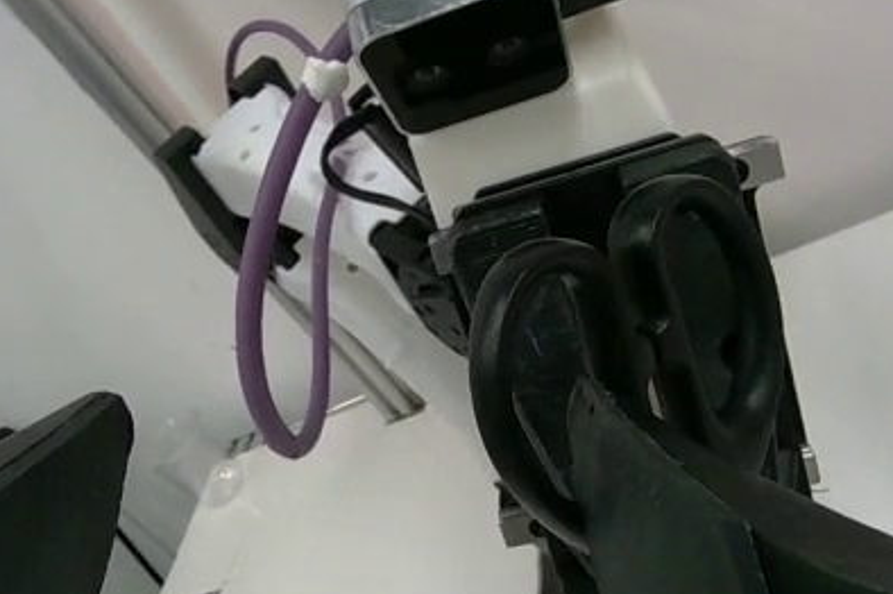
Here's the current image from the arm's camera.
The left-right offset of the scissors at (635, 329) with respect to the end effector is 4.7 cm right.
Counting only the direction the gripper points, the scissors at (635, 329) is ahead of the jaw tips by 0.8 cm.
